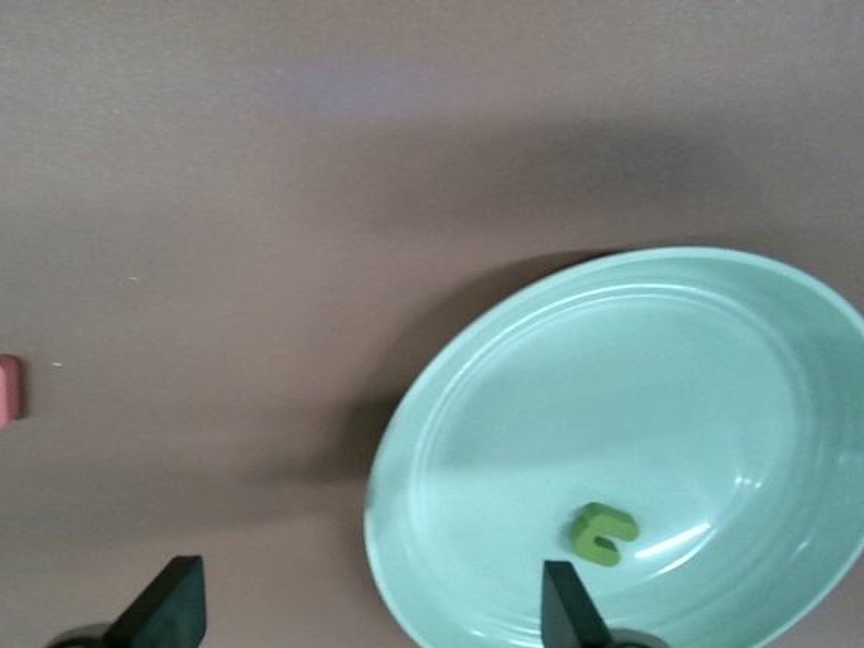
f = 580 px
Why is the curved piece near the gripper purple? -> It isn't purple; the small curved piece is green.
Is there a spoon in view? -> No, there is no spoon in view.
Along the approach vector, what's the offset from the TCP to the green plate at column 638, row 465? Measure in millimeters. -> ~66 millimetres
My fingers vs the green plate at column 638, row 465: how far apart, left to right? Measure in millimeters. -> Right by 99 millimetres
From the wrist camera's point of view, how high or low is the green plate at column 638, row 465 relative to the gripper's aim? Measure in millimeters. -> Up by 11 millimetres
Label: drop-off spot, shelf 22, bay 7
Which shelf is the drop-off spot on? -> The drop-off spot is on shelf 22.
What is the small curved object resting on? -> The plate.
